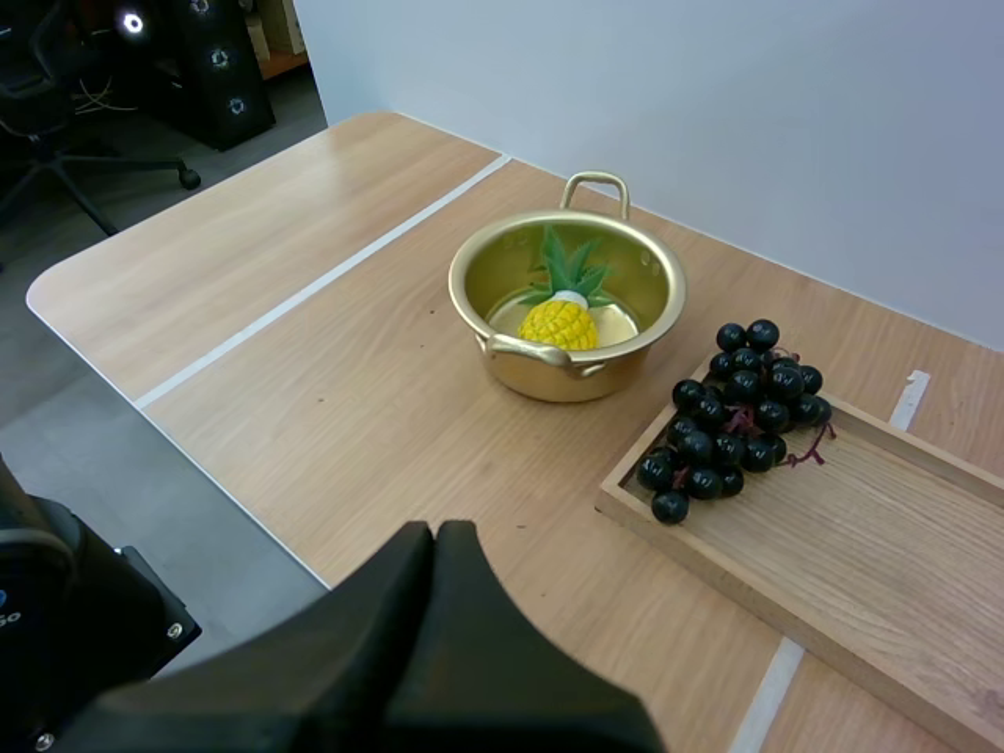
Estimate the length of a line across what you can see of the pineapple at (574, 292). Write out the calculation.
Real size ≈ 6.1 cm
Opposite edges: (536, 282), (607, 302)
Apparent size = √((607 − 536)² + (302 − 282)²) = 74 px
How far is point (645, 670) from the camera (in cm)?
32.1
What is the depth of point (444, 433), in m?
0.43
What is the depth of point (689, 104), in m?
0.51
